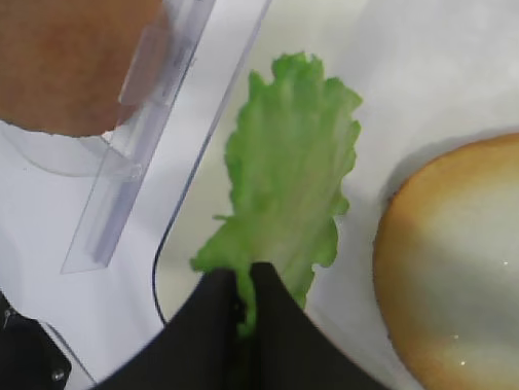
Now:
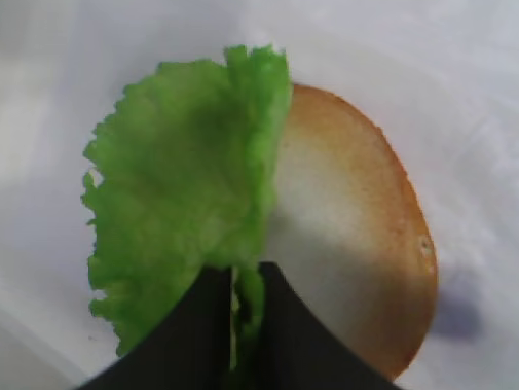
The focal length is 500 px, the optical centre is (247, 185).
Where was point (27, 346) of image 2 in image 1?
hidden
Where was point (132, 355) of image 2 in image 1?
on the gripper
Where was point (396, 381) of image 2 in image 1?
on the gripper
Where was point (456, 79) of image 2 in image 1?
out of view
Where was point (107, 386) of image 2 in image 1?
on the gripper
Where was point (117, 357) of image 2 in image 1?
on the gripper
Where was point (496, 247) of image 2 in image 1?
out of view
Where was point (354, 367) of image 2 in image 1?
on the gripper
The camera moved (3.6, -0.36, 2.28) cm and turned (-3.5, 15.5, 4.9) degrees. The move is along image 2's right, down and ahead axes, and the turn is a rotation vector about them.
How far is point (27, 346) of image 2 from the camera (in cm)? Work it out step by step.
In image 1: hidden, so can't triangulate
Estimated depth ≈ 21.1 cm
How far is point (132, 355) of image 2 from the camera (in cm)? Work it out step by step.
In image 1: it moves with the camera, so can't triangulate
Estimated depth ≈ 7.7 cm
